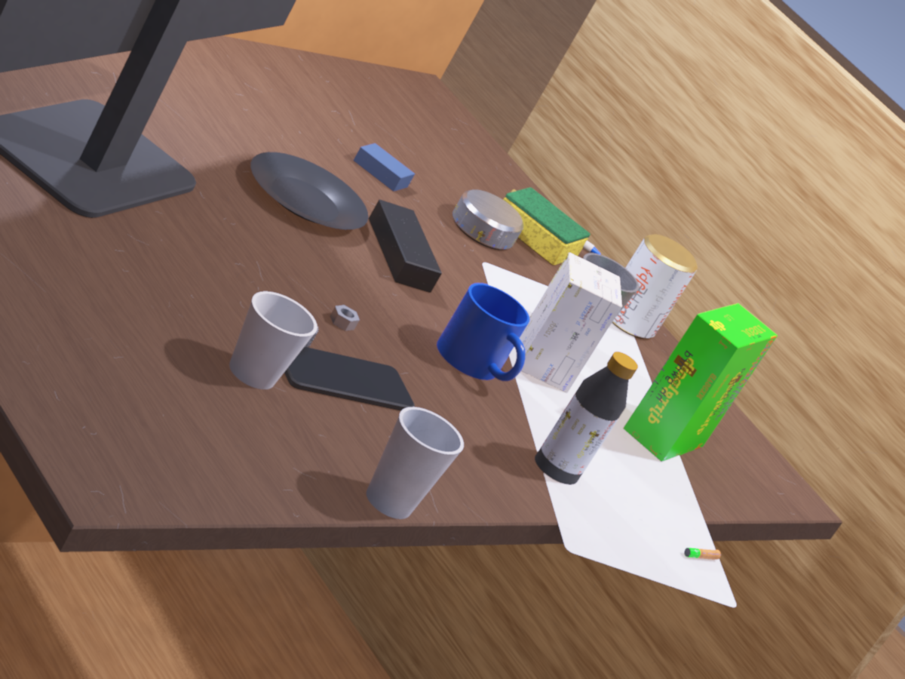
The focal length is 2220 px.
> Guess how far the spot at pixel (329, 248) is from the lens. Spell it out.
eight feet
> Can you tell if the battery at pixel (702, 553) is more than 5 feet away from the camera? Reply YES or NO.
YES
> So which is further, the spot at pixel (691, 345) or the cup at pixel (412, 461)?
the spot at pixel (691, 345)
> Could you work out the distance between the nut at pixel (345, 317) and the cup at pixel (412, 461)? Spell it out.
one foot
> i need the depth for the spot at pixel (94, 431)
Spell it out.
six feet
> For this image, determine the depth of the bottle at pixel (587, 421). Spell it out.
seven feet
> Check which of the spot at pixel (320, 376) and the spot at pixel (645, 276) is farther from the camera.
the spot at pixel (645, 276)
